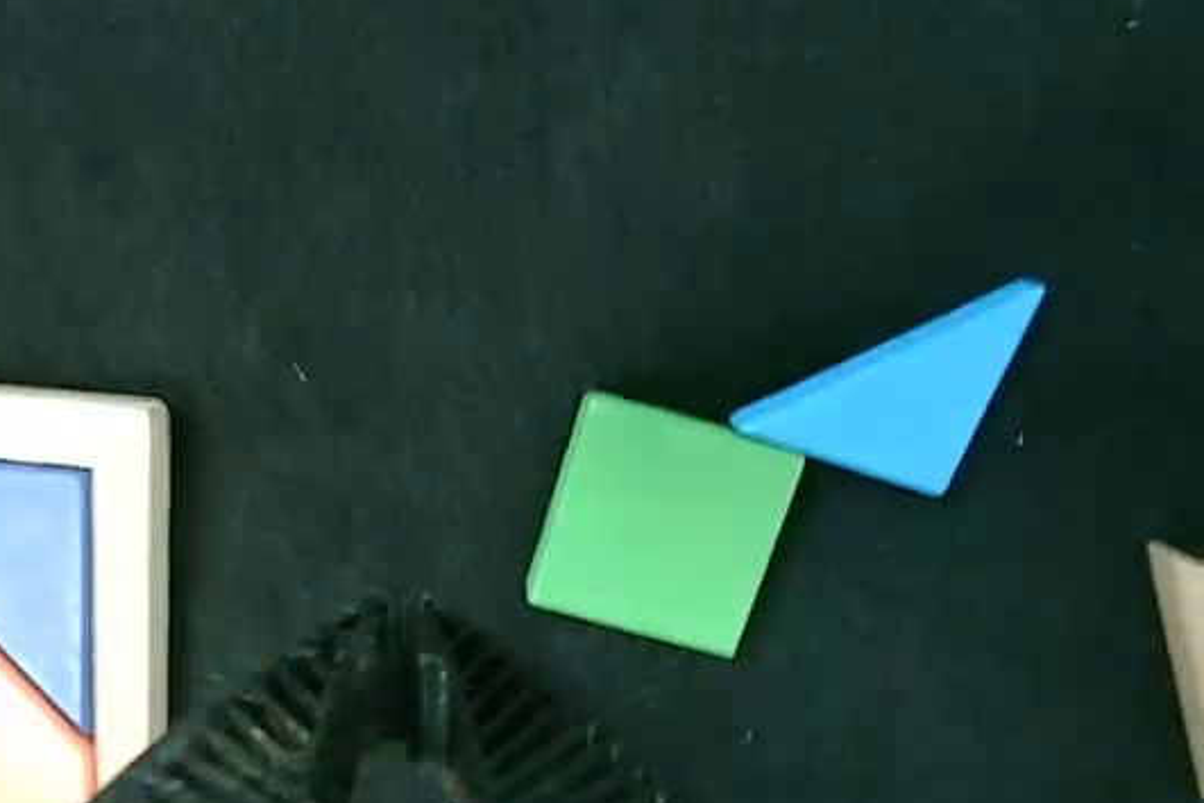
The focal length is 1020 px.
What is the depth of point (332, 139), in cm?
16.6
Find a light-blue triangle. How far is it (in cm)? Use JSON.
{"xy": [899, 398], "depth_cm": 16.0}
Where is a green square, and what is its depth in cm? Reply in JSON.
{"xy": [665, 522], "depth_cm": 16.4}
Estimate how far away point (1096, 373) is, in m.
0.16
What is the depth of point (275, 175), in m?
0.17
